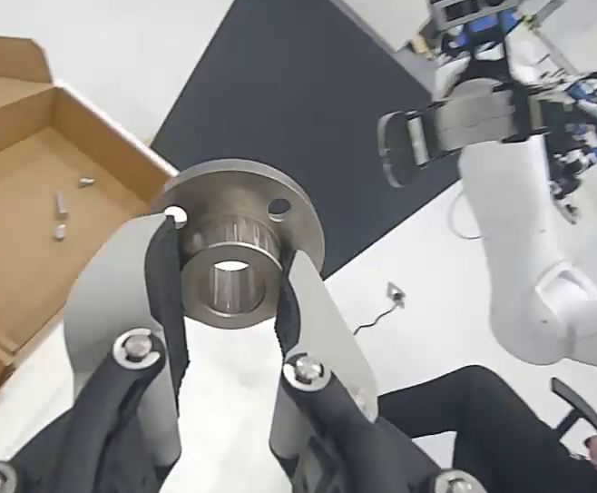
<question>Tell me if the flanged metal hub at (239, 235) is beyond 11 in from the camera.</question>
<answer>no</answer>
<question>The spot at (382, 55) and the spot at (111, 80): which of them is farther from the lens? Reply in plain English.</question>
<answer>Between the spot at (382, 55) and the spot at (111, 80), the greater distance from the camera belongs to the spot at (111, 80).</answer>
<question>Using depth, how far is the flanged metal hub at (239, 235) from the spot at (382, 55)? Reply in plain English.</question>
<answer>The distance of the flanged metal hub at (239, 235) from the spot at (382, 55) is about 40.8 in.</answer>
<question>From the camera, how far is the spot at (53, 333)? Reply in plain English.</question>
<answer>From where the picture was taken, the spot at (53, 333) is about 16.4 in away.</answer>
